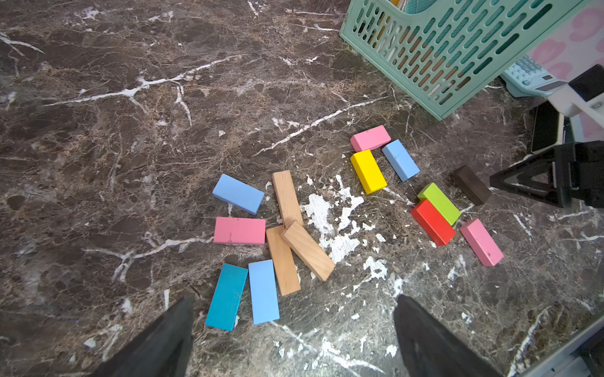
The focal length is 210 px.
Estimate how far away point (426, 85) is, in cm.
37.5
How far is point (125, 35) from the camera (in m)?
0.340
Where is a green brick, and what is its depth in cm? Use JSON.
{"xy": [431, 193], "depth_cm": 32.5}
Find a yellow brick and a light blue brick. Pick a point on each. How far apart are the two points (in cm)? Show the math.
Yellow brick: at (363, 161), depth ≈ 32.1 cm
Light blue brick: at (231, 190), depth ≈ 27.4 cm
Gap across the image ≈ 19.1 cm
Depth gap = 32.1 - 27.4 = 4.7 cm
Straight-line distance = sqrt(gap across the image^2 + depth gap^2) = sqrt(19.1^2 + 4.7^2) = 19.7 cm
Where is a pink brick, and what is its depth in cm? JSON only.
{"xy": [479, 238], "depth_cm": 31.5}
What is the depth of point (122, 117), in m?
0.294
